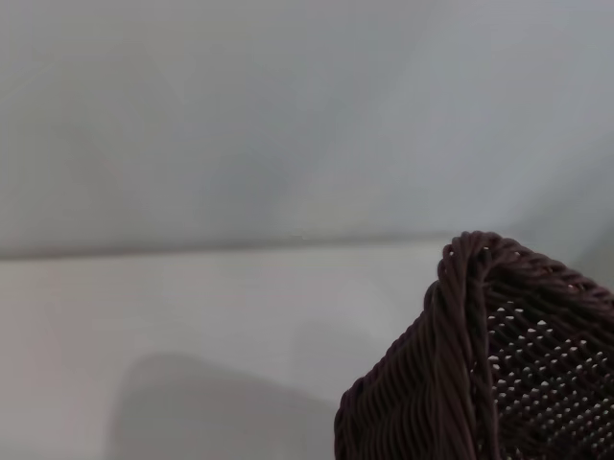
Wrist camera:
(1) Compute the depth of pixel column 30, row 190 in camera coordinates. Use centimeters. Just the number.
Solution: 33.1
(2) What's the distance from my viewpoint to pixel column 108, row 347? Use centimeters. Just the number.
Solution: 34.7
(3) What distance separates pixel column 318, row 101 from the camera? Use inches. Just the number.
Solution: 15.3
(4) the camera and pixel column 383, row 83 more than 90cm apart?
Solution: No.
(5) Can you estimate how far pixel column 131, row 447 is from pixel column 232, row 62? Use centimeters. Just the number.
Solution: 21.7
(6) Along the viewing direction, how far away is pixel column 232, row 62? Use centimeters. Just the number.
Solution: 32.9
